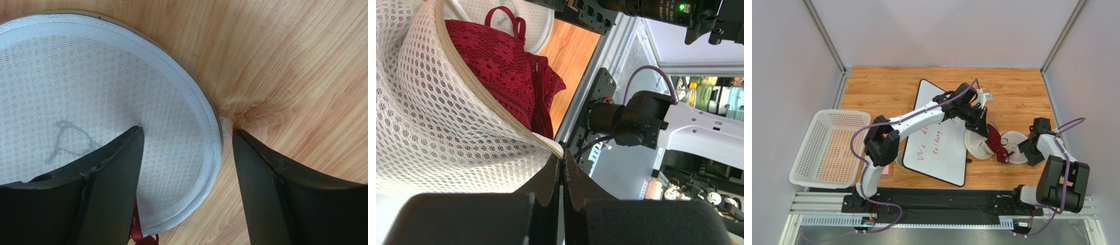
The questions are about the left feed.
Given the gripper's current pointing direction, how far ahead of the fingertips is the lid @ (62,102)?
Something like 0.3 in.
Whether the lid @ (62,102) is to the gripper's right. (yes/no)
No
